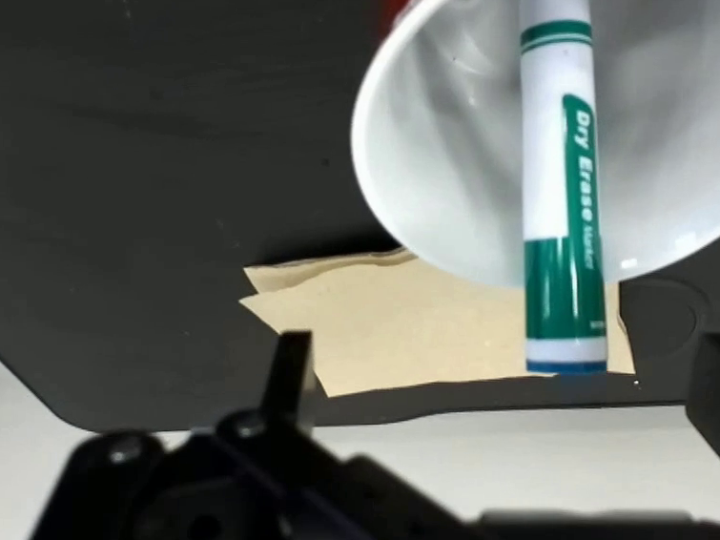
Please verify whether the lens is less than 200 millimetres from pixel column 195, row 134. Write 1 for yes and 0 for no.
0
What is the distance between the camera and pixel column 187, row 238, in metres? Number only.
0.306
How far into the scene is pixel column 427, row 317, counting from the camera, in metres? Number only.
0.323
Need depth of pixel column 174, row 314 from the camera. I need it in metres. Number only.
0.346
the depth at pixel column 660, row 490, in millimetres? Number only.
468
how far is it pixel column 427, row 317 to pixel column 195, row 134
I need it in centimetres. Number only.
13.2
